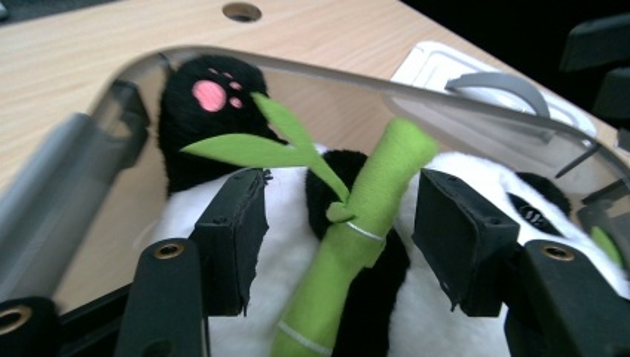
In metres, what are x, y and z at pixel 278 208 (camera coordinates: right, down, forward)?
(-0.014, 0.011, 0.120)

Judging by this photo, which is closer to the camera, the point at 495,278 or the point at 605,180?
the point at 495,278

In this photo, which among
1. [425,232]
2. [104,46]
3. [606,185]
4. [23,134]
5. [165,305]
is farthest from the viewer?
[104,46]

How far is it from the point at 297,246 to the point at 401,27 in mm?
453

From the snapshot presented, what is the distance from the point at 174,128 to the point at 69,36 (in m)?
0.302

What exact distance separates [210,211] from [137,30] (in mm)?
366

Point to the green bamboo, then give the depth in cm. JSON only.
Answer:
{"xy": [354, 229], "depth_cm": 11.8}

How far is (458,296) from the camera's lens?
7.8 cm

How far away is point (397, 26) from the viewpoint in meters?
0.471

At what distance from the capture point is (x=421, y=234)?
0.321ft

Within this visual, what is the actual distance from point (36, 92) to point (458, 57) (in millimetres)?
466

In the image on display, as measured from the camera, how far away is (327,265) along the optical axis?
0.121m

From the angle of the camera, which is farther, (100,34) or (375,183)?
(100,34)

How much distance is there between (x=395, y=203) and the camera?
0.364ft

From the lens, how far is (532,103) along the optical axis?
33.7 centimetres

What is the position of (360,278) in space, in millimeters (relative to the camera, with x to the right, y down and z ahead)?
(15, 34, 110)

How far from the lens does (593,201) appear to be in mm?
172

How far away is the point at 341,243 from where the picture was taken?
4.69 inches
